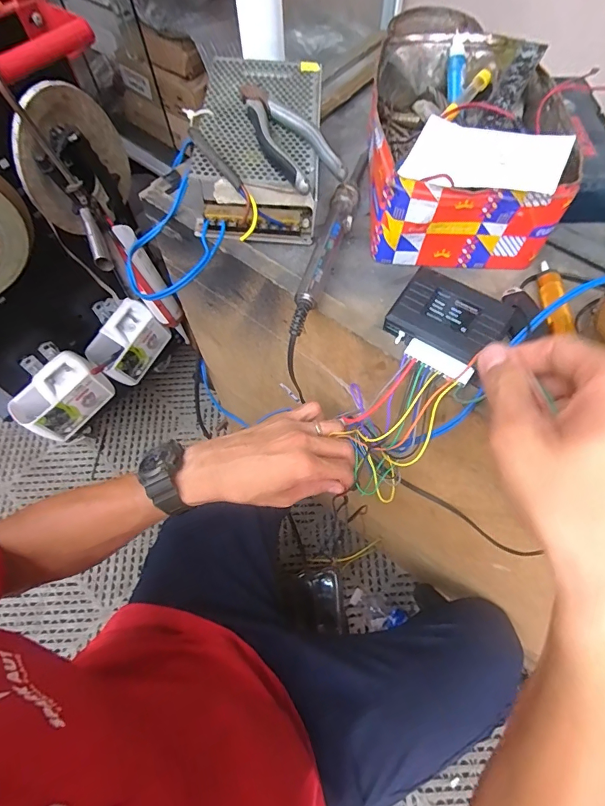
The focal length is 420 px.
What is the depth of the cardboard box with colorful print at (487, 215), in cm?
36.7
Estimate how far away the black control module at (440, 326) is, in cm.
33.3
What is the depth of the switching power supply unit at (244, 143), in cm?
40.5
